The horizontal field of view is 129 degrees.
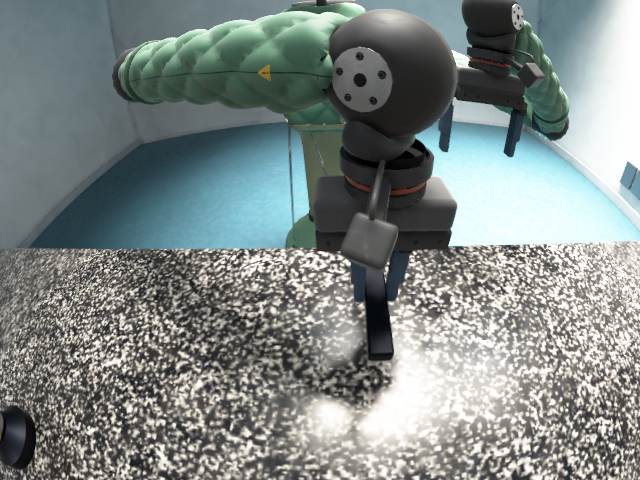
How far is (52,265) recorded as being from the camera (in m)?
0.476

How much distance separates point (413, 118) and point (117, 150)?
4.819 meters

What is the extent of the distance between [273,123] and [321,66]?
4.008m

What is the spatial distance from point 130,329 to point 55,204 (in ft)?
11.944

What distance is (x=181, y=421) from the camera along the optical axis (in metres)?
0.248

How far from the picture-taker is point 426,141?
289.5 centimetres

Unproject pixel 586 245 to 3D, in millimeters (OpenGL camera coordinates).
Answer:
(552, -11, -402)

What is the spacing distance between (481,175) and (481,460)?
2.560m

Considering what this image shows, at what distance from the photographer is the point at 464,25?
263.8cm

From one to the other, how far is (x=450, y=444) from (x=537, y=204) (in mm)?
2393

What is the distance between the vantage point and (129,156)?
11.817ft

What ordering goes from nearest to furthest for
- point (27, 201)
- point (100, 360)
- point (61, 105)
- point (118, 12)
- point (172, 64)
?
point (172, 64) < point (100, 360) < point (27, 201) < point (61, 105) < point (118, 12)

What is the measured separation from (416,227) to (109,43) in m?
5.168

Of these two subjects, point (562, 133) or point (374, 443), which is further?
point (562, 133)

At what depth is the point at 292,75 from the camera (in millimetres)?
157

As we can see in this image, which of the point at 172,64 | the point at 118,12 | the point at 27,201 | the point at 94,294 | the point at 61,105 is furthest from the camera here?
the point at 118,12

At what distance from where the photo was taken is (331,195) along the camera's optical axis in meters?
0.208

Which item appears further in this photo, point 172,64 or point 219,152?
point 219,152

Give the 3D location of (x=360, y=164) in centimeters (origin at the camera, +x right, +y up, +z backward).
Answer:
(2.8, 5.2, -19.0)

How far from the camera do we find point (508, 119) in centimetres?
339.0

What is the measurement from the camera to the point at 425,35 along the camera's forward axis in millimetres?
116

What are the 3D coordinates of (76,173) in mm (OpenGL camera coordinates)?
(-3227, 881, -2702)

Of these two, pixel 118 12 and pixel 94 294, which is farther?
pixel 118 12
